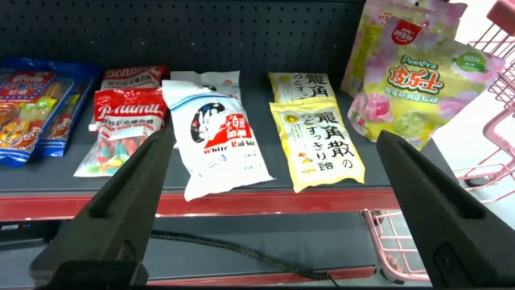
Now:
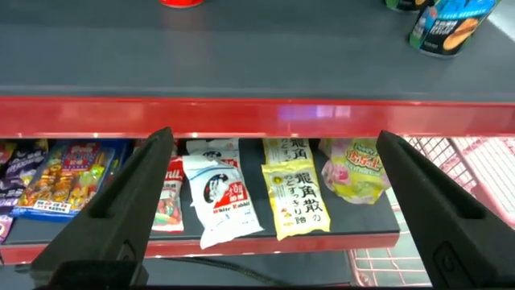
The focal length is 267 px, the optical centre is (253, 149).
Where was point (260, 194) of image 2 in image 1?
[268, 137]
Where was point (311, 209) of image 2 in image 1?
[338, 153]
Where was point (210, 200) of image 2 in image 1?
[200, 138]
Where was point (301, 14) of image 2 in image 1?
out of view
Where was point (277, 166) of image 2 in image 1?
[290, 104]
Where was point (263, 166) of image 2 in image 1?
[272, 104]
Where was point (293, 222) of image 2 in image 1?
[315, 169]
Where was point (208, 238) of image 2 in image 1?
[196, 186]
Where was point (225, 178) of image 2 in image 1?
[221, 108]
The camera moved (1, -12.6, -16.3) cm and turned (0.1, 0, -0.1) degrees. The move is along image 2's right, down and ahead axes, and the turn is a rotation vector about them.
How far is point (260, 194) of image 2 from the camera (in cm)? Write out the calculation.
Same point in image 1: (268, 137)
Lens distortion: small
Without the rotation = (268, 137) rotated by (-0.1, 0, 0.1) degrees = (268, 137)
Parallax in y = 137 - 194 = -57 px
Pixels from centre = 137 - 149 = -12 px
Depth = (focal length · move down - pixels from centre · move ahead) / parallax = (267 · (-12.6) - (-12) · (-16.3)) / (-57) = (-3364.2 - 195.6) / (-57) = -3559.8 / (-57) = 62.5 cm
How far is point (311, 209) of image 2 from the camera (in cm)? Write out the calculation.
Same point in image 1: (338, 153)
Lens distortion: small
Without the rotation = (338, 153) rotated by (-0.1, 0, 0.1) degrees = (338, 154)
Parallax in y = 154 - 209 = -55 px
Pixels from centre = 154 - 149 = 5 px
Depth = (focal length · move down - pixels from centre · move ahead) / parallax = (267 · (-12.6) - 5 · (-16.3)) / (-55) = (-3364.2 - (-81.5)) / (-55) = -3282.7 / (-55) = 59.7 cm
